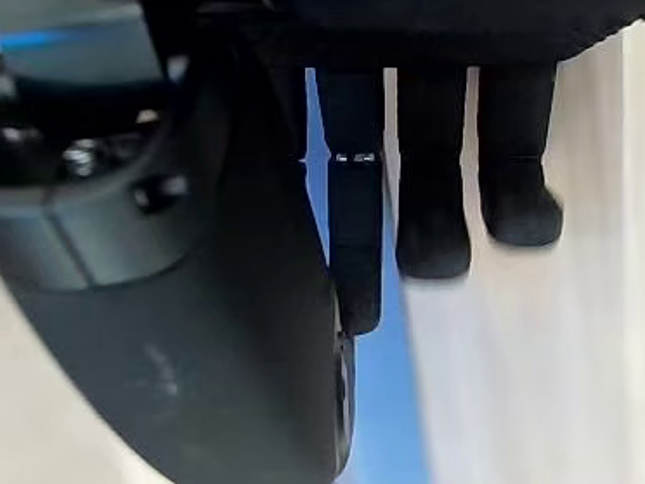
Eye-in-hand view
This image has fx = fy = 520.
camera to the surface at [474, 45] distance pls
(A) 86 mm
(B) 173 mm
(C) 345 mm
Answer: A
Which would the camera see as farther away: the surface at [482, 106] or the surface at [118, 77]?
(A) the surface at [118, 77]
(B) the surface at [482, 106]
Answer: B
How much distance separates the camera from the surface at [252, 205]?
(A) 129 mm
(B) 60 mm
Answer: B
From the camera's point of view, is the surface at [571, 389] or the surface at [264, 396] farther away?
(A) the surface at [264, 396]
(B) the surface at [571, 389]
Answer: B
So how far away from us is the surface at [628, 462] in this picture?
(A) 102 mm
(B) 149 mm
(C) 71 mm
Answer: B
